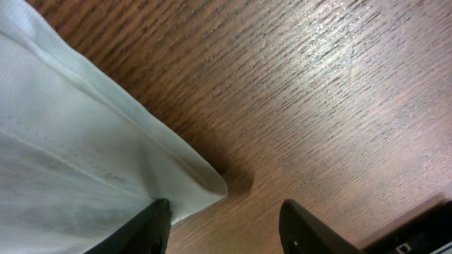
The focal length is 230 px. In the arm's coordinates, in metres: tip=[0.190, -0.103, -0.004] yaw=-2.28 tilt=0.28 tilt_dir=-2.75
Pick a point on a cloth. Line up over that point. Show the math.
Cloth: at (205, 185)
Spot straight below the gripper: (219, 198)
Offset right in the picture ≈ -0.006 m
Offset up in the picture ≈ 0.008 m
Picture right, in the arm's axes = (cos(yaw), sin(yaw)) = (cos(-2.28), sin(-2.28)) = (-0.651, -0.759)
Picture up, in the arm's axes = (-sin(yaw), cos(yaw)) = (0.759, -0.651)
Move = offset right * picture right + offset up * picture up = -0.006 * (-0.651, -0.759) + 0.008 * (0.759, -0.651) = (0.010, -0.001) m
Goal = tip + move = (0.190, -0.103) + (0.010, -0.001) = (0.200, -0.104) m
Distance to move = sqrt(0.010^2 + (-0.001)^2) = 0.010 m
Lined up already (within 0.02 m)? 0.010 < 0.02, so yes
